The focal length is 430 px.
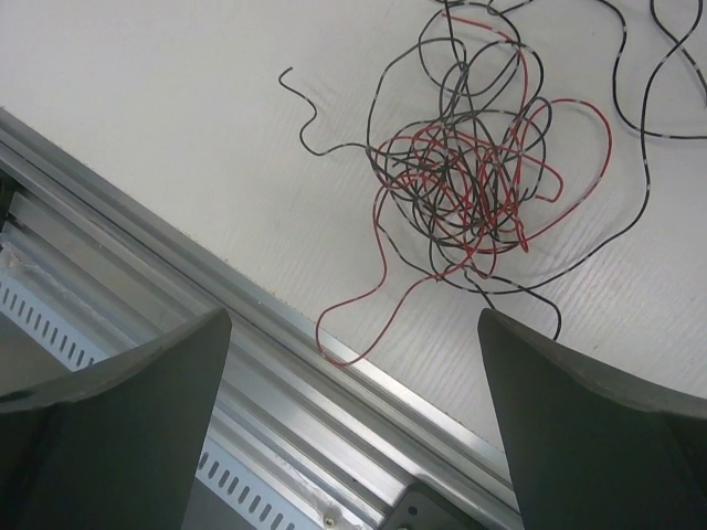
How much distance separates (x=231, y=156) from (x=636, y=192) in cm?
26.0

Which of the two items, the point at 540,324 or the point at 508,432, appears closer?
the point at 508,432

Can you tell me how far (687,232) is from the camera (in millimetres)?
236

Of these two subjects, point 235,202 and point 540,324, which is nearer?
point 540,324

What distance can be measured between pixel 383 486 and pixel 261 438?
0.318ft

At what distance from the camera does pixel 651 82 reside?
235 millimetres

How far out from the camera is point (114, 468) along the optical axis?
0.260 ft

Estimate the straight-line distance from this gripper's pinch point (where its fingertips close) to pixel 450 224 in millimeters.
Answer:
143

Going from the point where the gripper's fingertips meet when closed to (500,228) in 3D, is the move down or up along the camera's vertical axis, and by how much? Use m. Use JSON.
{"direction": "up", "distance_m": 0.039}

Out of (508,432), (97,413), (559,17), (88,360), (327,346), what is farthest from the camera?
(88,360)

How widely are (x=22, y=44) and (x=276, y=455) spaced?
0.394 meters

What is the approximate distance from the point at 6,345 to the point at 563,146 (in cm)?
49.5

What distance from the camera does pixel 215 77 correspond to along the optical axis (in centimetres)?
31.0

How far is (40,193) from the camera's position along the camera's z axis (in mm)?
371

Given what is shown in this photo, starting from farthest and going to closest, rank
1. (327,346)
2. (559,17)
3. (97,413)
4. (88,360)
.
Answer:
1. (88,360)
2. (327,346)
3. (559,17)
4. (97,413)

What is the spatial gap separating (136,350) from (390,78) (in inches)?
9.21

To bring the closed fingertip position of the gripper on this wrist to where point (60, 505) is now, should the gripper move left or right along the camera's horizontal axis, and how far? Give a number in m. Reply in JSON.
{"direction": "left", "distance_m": 0.046}

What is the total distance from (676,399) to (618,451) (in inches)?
0.56

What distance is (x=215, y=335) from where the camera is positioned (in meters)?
0.135

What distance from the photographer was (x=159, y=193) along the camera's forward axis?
333 millimetres

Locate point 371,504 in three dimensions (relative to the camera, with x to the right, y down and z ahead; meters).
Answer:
(0.010, 0.169, 0.300)

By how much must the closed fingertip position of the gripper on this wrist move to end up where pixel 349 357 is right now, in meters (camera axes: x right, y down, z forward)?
(-0.004, 0.047, 0.150)

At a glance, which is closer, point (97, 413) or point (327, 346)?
point (97, 413)

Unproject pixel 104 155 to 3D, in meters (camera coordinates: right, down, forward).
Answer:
(-0.204, -0.087, 0.346)

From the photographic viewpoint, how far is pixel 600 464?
7.7 cm

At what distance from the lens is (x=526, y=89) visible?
0.832ft

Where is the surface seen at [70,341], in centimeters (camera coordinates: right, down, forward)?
(-25.0, 6.9, 37.1)
